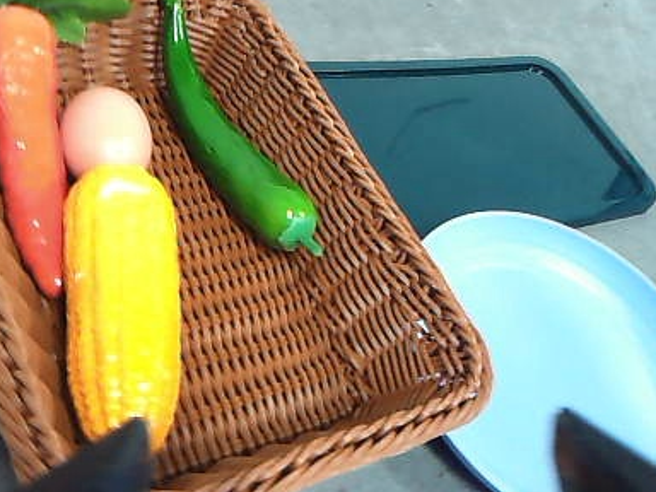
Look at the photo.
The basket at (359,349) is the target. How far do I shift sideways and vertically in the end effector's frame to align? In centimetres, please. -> 0.2 centimetres to the right / 10.9 centimetres down
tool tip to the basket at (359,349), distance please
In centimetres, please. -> 25.7 centimetres
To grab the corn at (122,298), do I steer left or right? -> Left
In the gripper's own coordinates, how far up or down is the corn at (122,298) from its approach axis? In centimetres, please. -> 5.5 centimetres down
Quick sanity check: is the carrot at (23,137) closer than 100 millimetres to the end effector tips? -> No
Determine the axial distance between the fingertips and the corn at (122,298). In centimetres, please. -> 17.4 centimetres
